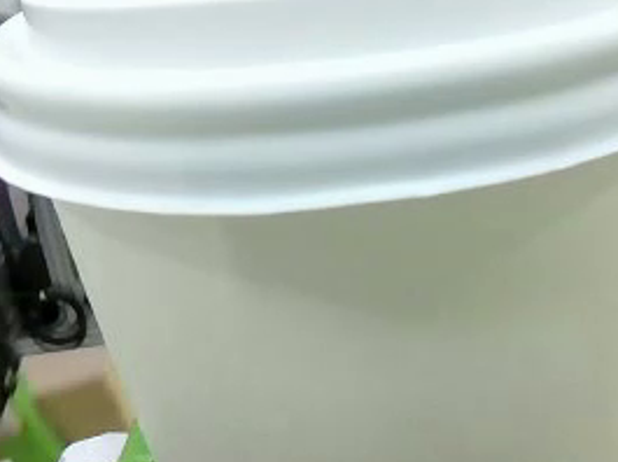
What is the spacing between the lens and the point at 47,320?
254.8 centimetres

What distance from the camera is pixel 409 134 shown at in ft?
0.200

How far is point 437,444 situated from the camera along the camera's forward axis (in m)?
0.079

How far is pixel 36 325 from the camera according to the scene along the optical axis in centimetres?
255.4

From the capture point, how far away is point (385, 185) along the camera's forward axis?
0.062m

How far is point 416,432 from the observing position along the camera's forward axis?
7.8 cm
